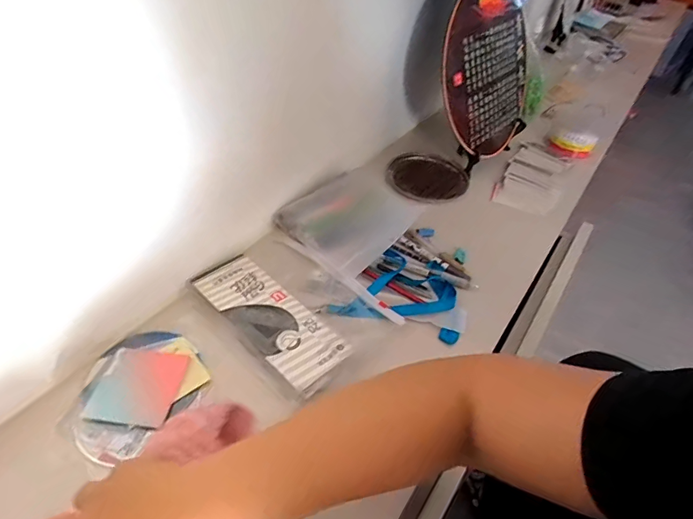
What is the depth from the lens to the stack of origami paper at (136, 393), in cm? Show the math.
Edge pixels: (82, 418), (190, 357)
Physical size parallel to the image plane ≈ 12.8 cm
Apparent size = sqrt((190 - 82)^2 + (418 - 357)^2) = 124 px
Focal length ≈ 430 px
Depth = focal length * physical size / apparent size = 430 * 12.8 / 124 = 44.4 cm
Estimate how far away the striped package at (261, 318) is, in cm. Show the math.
Edge pixels: (210, 269), (328, 379)
Physical size parallel to the image plane ≈ 19.4 cm
Apparent size = sqrt((328 - 210)^2 + (379 - 269)^2) = 161 px
Depth = focal length * physical size / apparent size = 430 * 19.4 / 161 = 51.8 cm
